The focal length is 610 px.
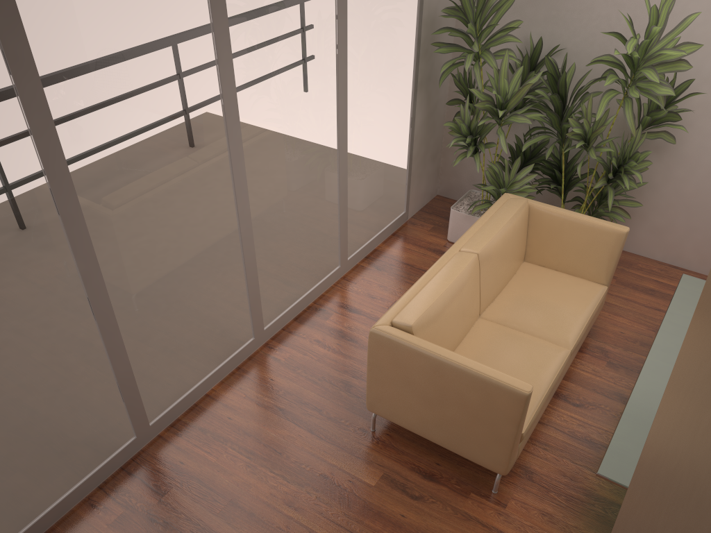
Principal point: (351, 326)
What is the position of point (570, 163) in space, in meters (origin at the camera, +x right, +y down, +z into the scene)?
(1.66, -1.23, 4.63)

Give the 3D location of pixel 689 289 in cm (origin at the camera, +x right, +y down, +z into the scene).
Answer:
(210, -23, 381)

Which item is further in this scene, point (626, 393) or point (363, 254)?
point (363, 254)

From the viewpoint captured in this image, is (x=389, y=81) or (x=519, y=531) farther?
(x=389, y=81)

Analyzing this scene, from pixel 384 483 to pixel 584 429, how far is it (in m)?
1.28

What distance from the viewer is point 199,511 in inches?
127

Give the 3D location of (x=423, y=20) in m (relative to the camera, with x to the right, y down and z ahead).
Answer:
(0.54, -2.24, 4.50)

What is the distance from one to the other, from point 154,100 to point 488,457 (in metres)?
2.36

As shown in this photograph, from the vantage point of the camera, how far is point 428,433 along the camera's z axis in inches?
132

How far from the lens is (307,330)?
4.36m

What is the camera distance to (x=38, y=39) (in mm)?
2216

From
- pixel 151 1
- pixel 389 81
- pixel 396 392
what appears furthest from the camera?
pixel 389 81

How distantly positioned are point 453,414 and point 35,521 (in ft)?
7.10

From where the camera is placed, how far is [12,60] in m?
2.16

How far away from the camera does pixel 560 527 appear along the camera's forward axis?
3167mm

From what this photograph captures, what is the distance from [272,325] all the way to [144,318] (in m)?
1.19

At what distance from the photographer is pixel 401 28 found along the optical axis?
14.0ft

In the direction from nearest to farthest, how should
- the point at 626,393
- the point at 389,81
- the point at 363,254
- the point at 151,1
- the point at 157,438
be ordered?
the point at 151,1 < the point at 157,438 < the point at 626,393 < the point at 389,81 < the point at 363,254

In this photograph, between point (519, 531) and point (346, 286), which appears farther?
point (346, 286)

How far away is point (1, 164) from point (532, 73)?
12.0ft

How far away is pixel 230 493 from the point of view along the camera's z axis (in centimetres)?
332

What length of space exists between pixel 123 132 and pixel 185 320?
3.72 ft

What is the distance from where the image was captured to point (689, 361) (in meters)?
0.21
